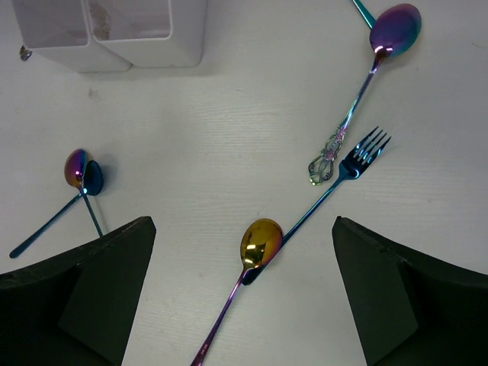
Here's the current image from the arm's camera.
Along where the gripper points, the separation between its tips and the blue fork at x=361, y=156 is 5 in.
Horizontally, the blue fork at x=361, y=156 is offset from the gripper to the right.
